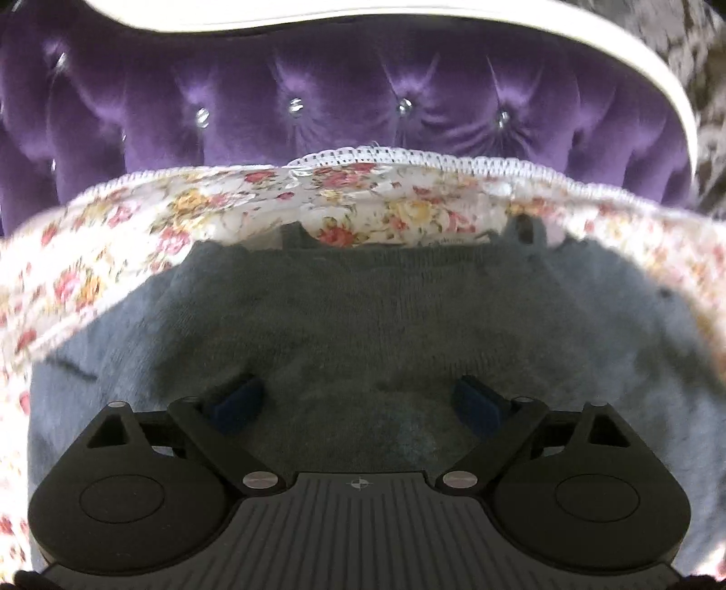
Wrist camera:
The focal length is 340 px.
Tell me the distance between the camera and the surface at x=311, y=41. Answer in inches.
Its depth is about 8.4 inches.
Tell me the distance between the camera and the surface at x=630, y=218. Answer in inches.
Its depth is about 8.9 inches.
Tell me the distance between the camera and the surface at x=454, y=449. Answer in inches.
Its depth is about 4.4 inches.
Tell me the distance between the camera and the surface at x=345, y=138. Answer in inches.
Its depth is about 10.4 inches.
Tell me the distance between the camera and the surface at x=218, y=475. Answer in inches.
Its depth is about 2.4 inches.
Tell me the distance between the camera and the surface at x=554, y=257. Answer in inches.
Its depth is about 7.0 inches.
